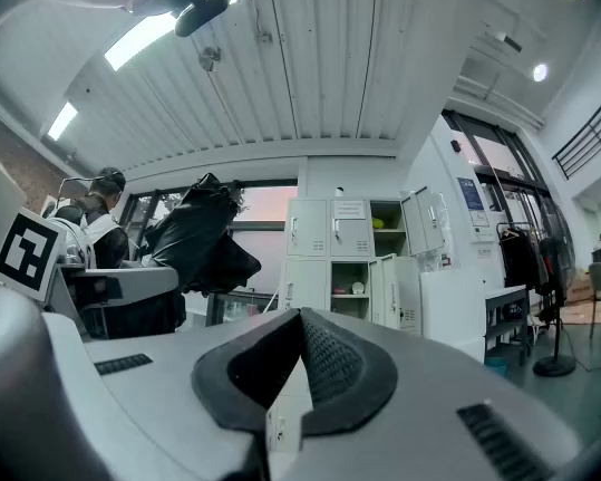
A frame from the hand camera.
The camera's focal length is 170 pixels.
What depth would a depth sensor at the camera report for the point at 226,137? Roughly is fine.
About 1.9 m
the point at 199,287 vs the point at 228,165, which is further away
The point at 228,165
Can you tell how far the point at 432,137 is from the camera? Roughly is fine.
About 1.9 m
Which is the closer of the two, the point at 194,315 or the point at 222,182?
The point at 194,315
how far away is the point at 425,299 from the camera in this shot
Roughly is fine.
About 0.9 m
